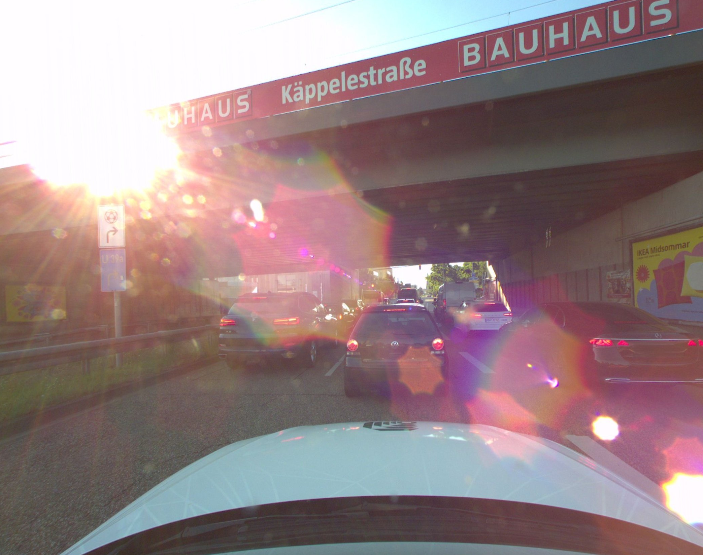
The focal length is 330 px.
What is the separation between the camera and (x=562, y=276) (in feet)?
52.9

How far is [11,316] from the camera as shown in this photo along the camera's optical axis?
948 inches

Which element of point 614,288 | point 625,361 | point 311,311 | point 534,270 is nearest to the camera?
point 625,361

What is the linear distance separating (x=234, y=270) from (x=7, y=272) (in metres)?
16.1

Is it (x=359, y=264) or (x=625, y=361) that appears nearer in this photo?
(x=625, y=361)

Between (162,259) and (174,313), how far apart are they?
14.1m

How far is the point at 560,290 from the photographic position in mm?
16462

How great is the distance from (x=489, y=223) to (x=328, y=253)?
41.3 feet

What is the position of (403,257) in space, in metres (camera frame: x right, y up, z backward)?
(4.90, 1.81, -29.80)

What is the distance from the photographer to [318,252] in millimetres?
24276

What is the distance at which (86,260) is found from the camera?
25.8 meters

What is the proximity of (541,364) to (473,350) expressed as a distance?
330 centimetres

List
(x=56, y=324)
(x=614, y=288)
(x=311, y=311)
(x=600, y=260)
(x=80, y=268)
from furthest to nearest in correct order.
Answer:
1. (x=80, y=268)
2. (x=56, y=324)
3. (x=600, y=260)
4. (x=614, y=288)
5. (x=311, y=311)

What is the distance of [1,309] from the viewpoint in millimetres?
23639

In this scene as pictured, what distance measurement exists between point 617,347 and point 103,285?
36158 millimetres

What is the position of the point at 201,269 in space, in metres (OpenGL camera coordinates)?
(-14.55, 0.71, -34.09)

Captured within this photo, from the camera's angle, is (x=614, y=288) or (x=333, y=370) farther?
(x=614, y=288)

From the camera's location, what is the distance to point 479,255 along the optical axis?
95.7 feet

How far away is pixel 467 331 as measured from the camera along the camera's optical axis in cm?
1197

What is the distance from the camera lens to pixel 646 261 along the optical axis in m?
9.67

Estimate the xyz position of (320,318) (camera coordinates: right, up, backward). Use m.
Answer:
(-0.76, -1.09, -8.72)

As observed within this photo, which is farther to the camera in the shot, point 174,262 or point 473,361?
point 174,262

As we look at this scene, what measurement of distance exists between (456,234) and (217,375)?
50.2 ft
